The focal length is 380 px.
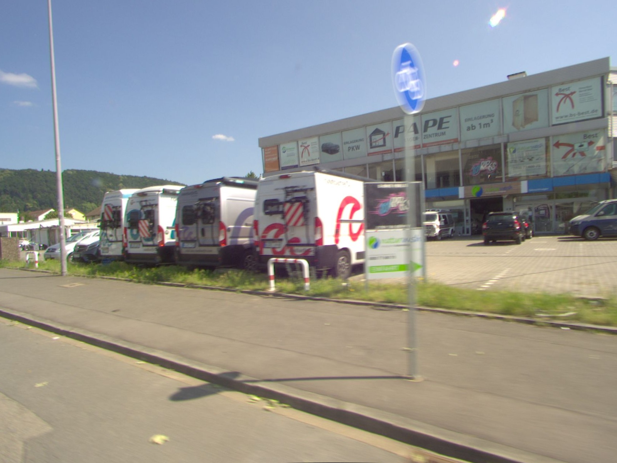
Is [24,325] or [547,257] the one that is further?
[547,257]

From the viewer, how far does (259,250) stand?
366 inches

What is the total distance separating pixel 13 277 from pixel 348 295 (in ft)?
40.1

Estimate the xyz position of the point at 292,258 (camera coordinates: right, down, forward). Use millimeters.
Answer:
(-316, 529, 7620)

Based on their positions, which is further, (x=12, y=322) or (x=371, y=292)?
(x=12, y=322)

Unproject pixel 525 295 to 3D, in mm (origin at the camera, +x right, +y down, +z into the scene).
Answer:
(3215, 914, 5399)

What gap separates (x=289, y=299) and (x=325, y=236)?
1722 millimetres

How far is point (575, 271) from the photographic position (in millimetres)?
8872

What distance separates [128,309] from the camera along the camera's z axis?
7.27 meters

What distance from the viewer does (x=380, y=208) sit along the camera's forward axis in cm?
691

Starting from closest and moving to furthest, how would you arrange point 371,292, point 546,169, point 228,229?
point 371,292
point 228,229
point 546,169

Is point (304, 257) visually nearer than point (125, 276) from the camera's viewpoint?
Yes

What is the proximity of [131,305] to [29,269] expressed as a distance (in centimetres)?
1049

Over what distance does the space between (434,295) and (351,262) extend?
11.1ft

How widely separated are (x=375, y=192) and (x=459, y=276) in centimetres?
352

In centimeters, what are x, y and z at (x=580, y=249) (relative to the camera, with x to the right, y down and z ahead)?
(1062, 67, 1415)

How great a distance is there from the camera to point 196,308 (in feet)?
22.8

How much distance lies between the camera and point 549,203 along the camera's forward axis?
31.8 m

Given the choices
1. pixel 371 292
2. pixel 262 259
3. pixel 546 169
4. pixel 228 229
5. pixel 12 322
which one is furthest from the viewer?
pixel 546 169

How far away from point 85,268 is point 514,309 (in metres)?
13.0

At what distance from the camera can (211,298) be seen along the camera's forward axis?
307 inches

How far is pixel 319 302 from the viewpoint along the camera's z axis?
675 centimetres

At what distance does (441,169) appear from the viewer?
1409 inches
